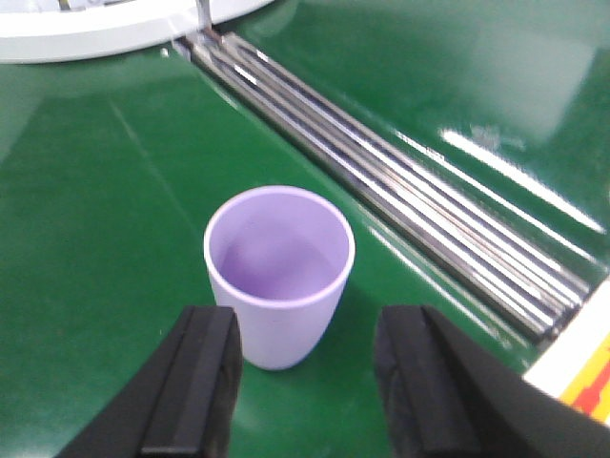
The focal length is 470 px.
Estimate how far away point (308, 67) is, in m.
0.576
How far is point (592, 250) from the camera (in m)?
0.375
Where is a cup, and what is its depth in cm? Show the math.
Position in the image: (280, 247)
Opposite edges: (245, 192), (320, 336)
Span in pixels = sqrt((320 - 245)**2 + (336 - 192)**2) = 162 px
Physical span ~ 9.9 cm
Distance from the camera = focal length * physical span / span in pixels = 470 * 9.9 / 162 = 28.7 cm
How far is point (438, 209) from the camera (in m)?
0.397
